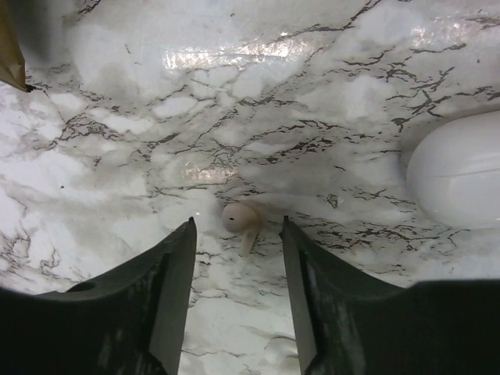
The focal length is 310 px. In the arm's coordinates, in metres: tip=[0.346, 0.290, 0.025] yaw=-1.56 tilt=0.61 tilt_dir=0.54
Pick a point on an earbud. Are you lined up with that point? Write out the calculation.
Earbud: at (240, 218)
Where the gripper would land, going straight down: (242, 225)
Offset right in the picture ≈ -0.001 m
Offset up in the picture ≈ 0.004 m
Picture right, in the arm's axes = (cos(yaw), sin(yaw)) = (cos(-1.56), sin(-1.56)) = (0.011, -1.000)
Picture up, in the arm's axes = (-sin(yaw), cos(yaw)) = (1.000, 0.011)
Move = offset right * picture right + offset up * picture up = -0.001 * (0.011, -1.000) + 0.004 * (1.000, 0.011) = (0.004, 0.001) m
Goal = tip + move = (0.346, 0.290) + (0.004, 0.001) = (0.350, 0.291) m
Distance to move = sqrt(0.004^2 + 0.001^2) = 0.004 m
Lined up (within 0.02 m)? 0.004 < 0.02, so yes
